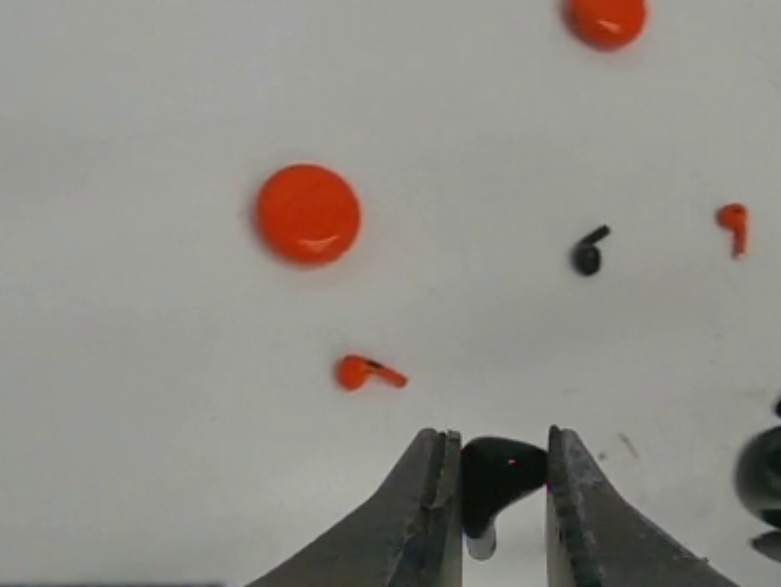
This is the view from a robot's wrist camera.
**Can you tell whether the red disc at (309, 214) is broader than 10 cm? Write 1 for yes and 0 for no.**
0

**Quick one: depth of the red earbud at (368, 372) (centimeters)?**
38.3 cm

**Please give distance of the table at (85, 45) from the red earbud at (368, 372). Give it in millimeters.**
208 mm

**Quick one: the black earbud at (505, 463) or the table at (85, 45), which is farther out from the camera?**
the table

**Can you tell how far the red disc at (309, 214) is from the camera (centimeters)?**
38.4 cm

